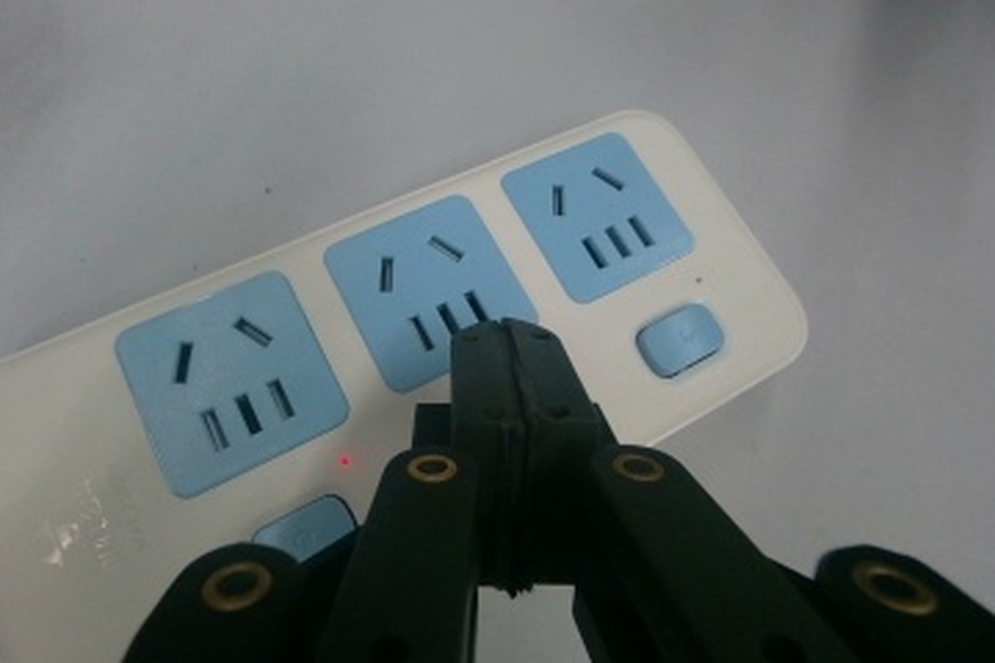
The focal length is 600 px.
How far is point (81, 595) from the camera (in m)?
0.10
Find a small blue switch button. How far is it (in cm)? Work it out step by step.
Location: (681, 341)
Edges: (667, 313), (693, 365)
Apparent size = sqrt((693 - 667)**2 + (365 - 313)**2) = 58 px
Real size ~ 1.2 cm
Depth = focal length * real size / apparent size = 600 * 1.2 / 58 = 12.4 cm
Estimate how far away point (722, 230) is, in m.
0.14
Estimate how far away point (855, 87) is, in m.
0.19
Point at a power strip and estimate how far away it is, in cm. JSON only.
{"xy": [368, 360], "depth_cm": 11.6}
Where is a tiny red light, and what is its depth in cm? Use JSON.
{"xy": [346, 459], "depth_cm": 11.0}
